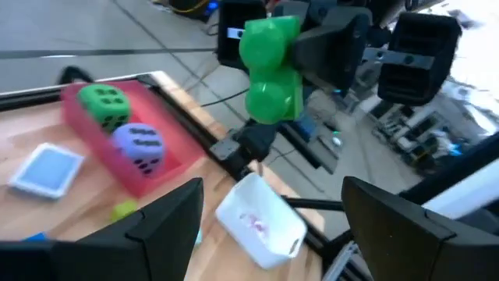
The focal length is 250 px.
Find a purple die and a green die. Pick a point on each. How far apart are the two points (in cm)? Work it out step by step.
Purple die: at (140, 146), depth ≈ 46.5 cm
Green die: at (104, 101), depth ≈ 48.8 cm
Difference across the image ≈ 11.8 cm
Depth difference = 48.8 - 46.5 = 2.3 cm
Straight-line distance = √(difference across the image² + depth difference²) = √(11.8² + 2.3²) = 12.0 cm
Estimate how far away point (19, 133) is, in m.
0.424
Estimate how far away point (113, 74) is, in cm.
225.0
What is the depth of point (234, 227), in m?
0.551
